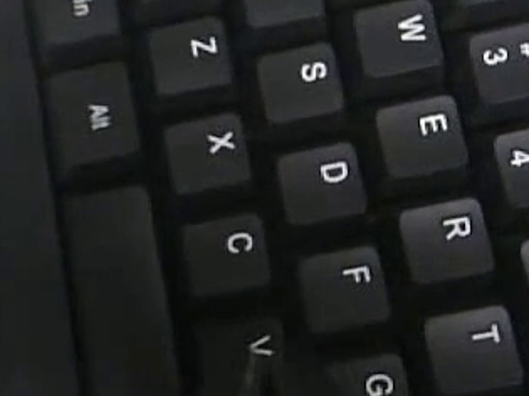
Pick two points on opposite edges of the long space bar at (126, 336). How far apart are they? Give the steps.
Real size ≈ 1.7 cm
Edge pixels: (79, 343), (171, 330)
Size in the image = √((171 - 79)² + (343 - 330)²) = 93 px
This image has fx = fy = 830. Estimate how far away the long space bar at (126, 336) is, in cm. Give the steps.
Distance = focal length · real size / size in the image = 830 · 1.7 / 93 = 15.2 cm
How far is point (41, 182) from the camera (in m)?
0.155
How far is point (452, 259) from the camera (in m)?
0.142
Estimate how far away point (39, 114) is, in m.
0.158
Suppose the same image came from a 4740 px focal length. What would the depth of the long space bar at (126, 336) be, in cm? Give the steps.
Distance = focal length · real size / size in the image = 4740 · 1.7 / 93 = 86.6 cm
